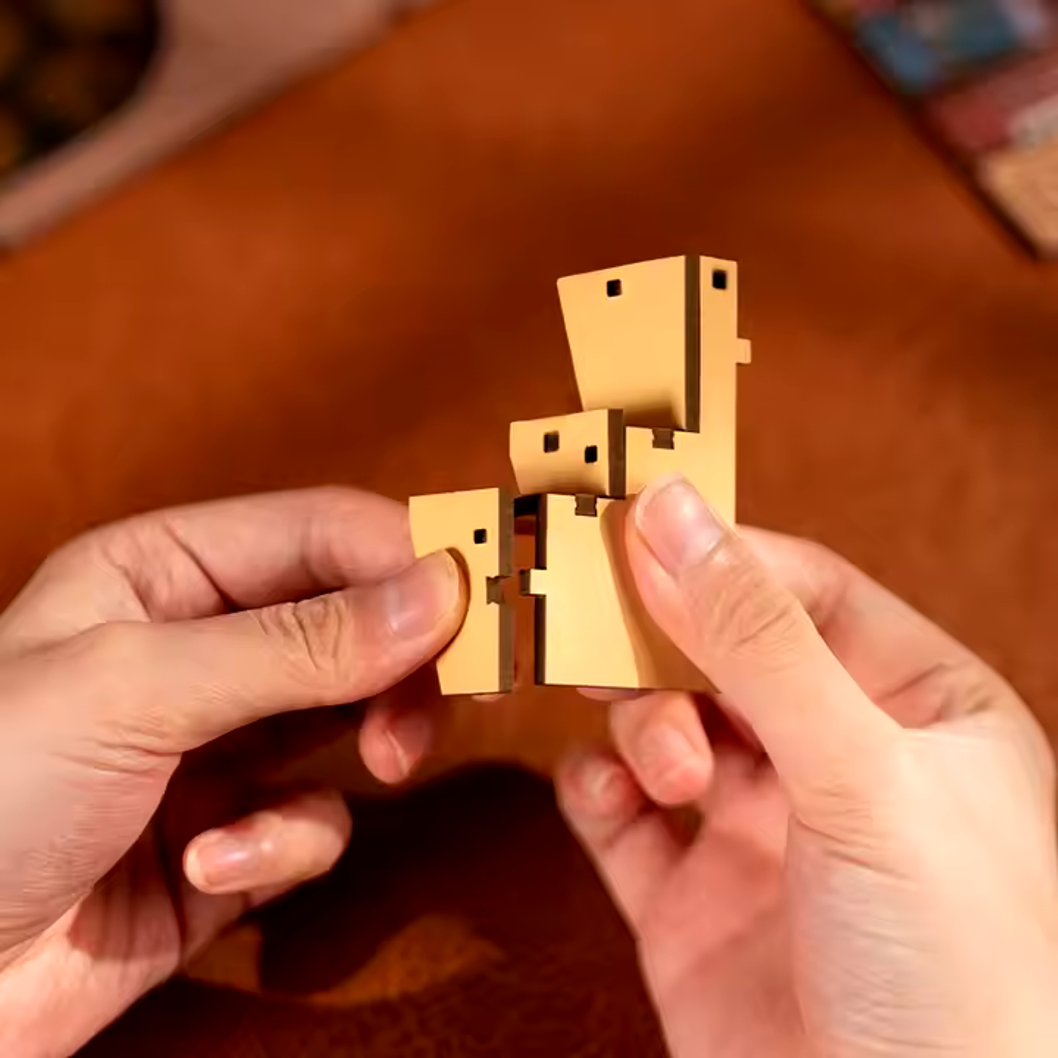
required jaw opening for the wooden puzzle piece seen at (482, 578) (centimeters) = 1.6
the wooden puzzle piece seen at (482, 578) range from camera (centimeters) = 30.3
the wooden puzzle piece seen at (482, 578) actual length (centimeters) = 3.4
